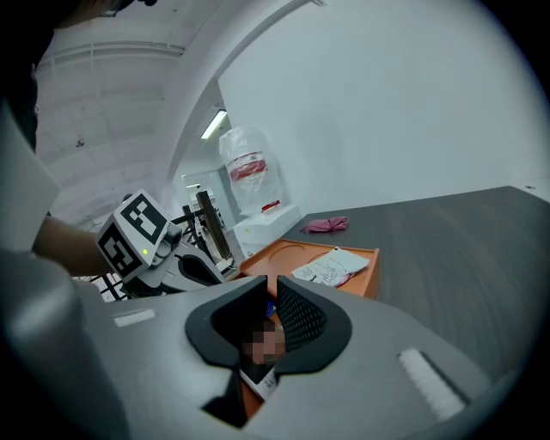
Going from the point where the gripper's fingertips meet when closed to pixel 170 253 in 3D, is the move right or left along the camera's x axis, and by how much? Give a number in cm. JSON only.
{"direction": "left", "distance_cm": 14.1}

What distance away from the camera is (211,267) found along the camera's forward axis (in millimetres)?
199

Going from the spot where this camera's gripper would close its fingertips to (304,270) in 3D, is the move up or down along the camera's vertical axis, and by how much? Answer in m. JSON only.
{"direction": "down", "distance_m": 0.038}

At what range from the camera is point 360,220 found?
45.1 cm

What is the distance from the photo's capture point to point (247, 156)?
1.790 feet

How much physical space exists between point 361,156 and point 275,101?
1.806 feet

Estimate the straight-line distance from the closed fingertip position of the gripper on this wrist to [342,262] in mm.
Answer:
119

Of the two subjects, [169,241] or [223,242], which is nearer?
[169,241]

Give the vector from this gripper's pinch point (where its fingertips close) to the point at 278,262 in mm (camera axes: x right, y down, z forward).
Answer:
(15, 47, 152)

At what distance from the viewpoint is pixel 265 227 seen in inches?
21.10

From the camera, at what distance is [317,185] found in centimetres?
65.9

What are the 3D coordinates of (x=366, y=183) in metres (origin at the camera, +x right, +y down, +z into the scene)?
(0.415, -0.139, 0.514)

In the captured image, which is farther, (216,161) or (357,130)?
(216,161)

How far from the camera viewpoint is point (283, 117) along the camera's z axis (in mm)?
620

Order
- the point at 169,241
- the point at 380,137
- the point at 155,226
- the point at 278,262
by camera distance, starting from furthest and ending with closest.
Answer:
the point at 380,137 > the point at 278,262 > the point at 169,241 > the point at 155,226

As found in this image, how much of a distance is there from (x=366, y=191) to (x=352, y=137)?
0.248 m

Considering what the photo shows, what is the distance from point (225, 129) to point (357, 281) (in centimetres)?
368.6

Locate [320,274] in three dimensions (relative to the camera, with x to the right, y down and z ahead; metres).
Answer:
(0.062, 0.084, 0.166)

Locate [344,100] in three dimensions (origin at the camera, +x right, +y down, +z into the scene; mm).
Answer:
(304, -502, 423)

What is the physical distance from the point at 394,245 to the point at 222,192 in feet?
14.600

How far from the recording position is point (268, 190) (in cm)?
60.4

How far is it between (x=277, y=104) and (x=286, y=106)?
0.066 m

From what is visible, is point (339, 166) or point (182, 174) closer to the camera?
point (339, 166)

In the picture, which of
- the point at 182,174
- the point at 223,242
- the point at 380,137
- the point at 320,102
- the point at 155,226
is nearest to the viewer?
the point at 155,226

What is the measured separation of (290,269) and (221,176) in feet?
14.668

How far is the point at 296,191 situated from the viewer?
750 millimetres

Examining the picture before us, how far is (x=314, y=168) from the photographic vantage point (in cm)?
63.6
